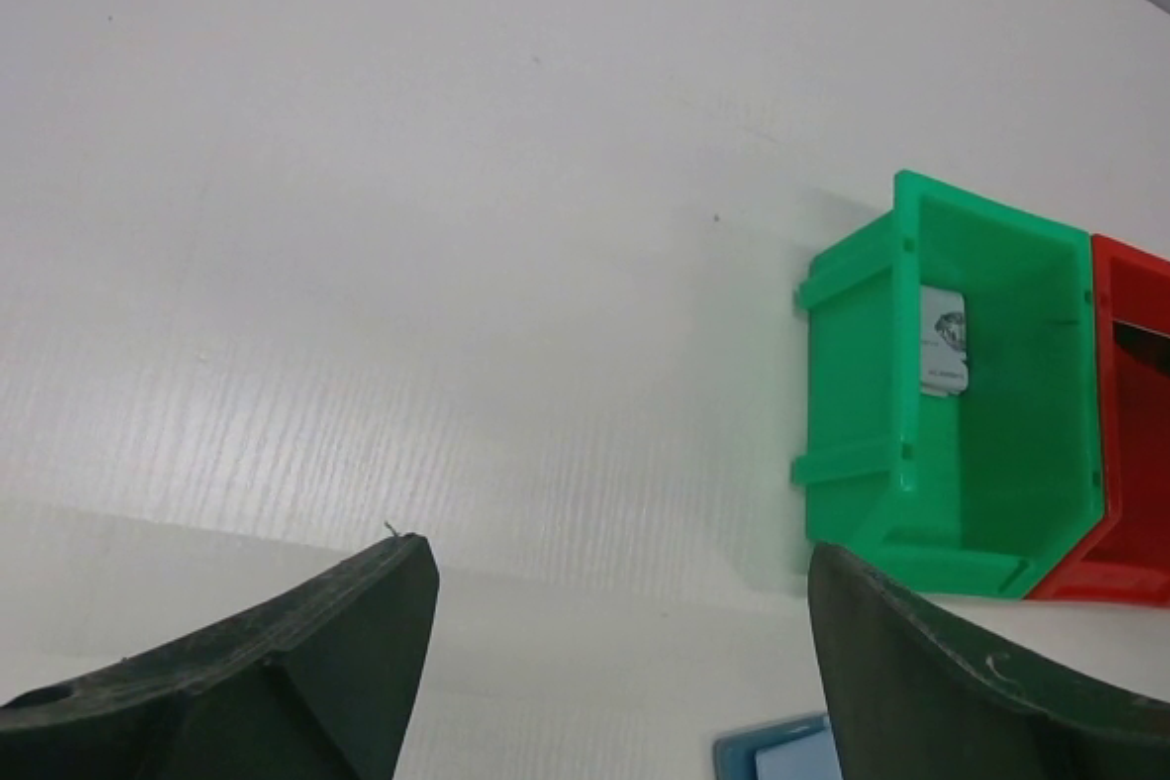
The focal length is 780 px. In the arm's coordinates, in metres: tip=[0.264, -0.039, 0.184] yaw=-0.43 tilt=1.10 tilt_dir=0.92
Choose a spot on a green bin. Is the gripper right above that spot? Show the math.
Green bin: pixel (971, 489)
Spot straight below the gripper: (456, 572)
Gap right in the picture ≈ 0.267 m
Gap up in the picture ≈ 0.050 m
Picture right, in the arm's axes = (cos(yaw), sin(yaw)) = (cos(-0.43), sin(-0.43)) = (0.909, -0.417)
Picture up, in the arm's axes = (-sin(yaw), cos(yaw)) = (0.417, 0.909)
Move = gap right * picture right + gap up * picture up = 0.267 * (0.909, -0.417) + 0.050 * (0.417, 0.909) = (0.264, -0.066) m
Target = tip + move = (0.264, -0.039) + (0.264, -0.066) = (0.528, -0.105) m
Length of the move = sqrt(0.264^2 + (-0.066)^2) = 0.272 m
Lined up (within 0.02 m)? 0.272 >= 0.02, so no
